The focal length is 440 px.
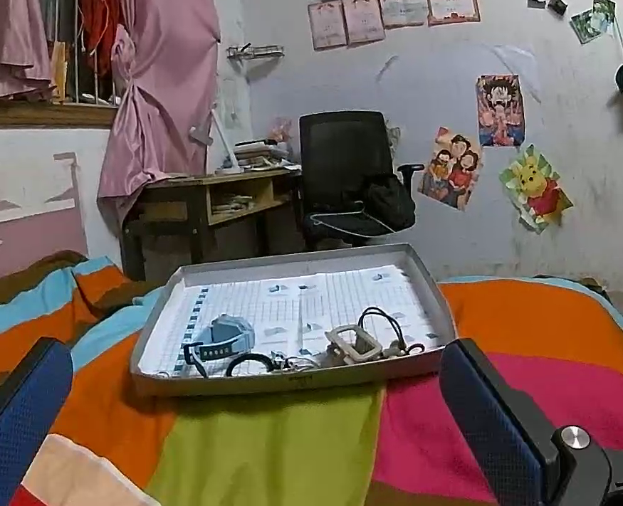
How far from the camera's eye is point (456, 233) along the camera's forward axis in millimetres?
2265

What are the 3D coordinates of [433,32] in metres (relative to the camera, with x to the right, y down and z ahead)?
(0.688, -1.155, 2.069)

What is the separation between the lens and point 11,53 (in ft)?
2.92

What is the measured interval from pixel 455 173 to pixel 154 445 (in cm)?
211.8

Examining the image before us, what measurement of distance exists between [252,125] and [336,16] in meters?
0.82

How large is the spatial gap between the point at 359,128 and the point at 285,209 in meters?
0.57

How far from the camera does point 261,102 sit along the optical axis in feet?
8.08

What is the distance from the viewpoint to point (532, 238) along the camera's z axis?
2125 mm

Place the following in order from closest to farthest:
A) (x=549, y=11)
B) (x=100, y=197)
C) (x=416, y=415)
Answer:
(x=416, y=415) → (x=100, y=197) → (x=549, y=11)

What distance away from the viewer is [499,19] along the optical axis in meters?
1.93

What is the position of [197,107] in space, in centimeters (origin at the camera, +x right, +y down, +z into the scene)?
(-50.4, -65.5, 184.0)

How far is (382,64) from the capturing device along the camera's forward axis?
220.1 cm

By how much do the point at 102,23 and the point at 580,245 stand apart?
248.4cm

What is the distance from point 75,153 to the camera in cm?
127.3

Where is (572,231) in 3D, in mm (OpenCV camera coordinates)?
(1405, -83, 2044)

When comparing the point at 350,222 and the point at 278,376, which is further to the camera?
the point at 350,222

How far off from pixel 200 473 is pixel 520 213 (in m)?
2.17

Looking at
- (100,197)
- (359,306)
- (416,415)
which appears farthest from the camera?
(100,197)

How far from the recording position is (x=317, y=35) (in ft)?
7.46

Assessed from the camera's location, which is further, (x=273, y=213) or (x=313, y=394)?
(x=273, y=213)

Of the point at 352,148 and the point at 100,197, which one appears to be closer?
the point at 100,197

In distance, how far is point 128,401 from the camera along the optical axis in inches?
17.70

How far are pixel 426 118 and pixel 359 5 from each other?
74.2cm
